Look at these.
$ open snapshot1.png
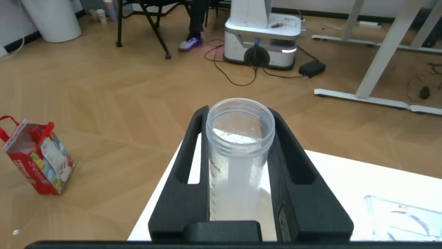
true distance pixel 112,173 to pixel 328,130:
1.20 metres.
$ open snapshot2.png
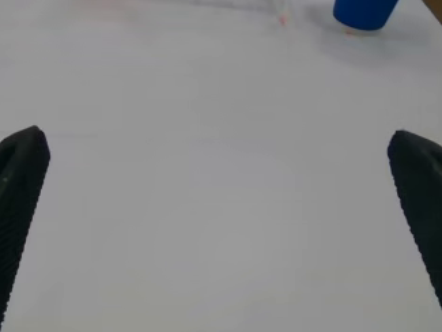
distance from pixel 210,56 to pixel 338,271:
0.24 metres.
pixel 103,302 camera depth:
0.23 metres.
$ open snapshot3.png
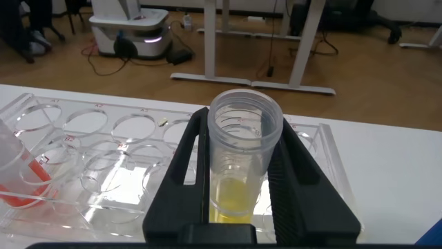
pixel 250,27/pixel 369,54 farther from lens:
Pixel 250,27.
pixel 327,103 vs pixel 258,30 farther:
Pixel 258,30.
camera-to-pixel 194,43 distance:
2.15 metres.
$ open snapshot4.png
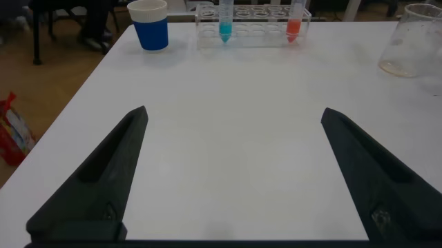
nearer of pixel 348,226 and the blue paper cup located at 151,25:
Pixel 348,226.
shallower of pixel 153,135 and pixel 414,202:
Pixel 414,202.
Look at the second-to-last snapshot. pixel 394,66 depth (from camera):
1.91 metres.
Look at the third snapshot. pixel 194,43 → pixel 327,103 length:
1.34 metres.
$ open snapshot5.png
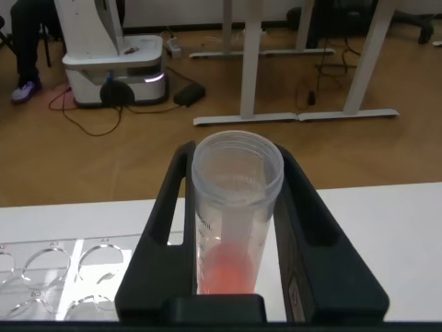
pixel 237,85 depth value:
2.03 metres.
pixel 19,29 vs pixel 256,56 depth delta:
0.30 metres.
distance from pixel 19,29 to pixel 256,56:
1.47 metres.
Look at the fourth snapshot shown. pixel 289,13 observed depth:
0.47 metres.
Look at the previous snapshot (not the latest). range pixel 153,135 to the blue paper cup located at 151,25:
0.25 metres.
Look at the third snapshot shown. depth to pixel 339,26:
2.49 metres.
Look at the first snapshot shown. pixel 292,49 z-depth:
1.67 metres.
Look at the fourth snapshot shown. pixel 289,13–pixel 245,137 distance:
0.33 metres.
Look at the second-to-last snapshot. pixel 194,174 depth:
0.26 metres.
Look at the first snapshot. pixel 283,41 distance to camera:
1.67 metres.
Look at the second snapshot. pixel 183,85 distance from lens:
0.39 metres.
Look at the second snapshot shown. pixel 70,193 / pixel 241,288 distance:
0.13 metres.
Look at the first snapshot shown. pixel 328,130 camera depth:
1.30 metres.
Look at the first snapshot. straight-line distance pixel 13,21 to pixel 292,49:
2.46 metres.
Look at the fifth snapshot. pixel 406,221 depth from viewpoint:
0.31 metres.
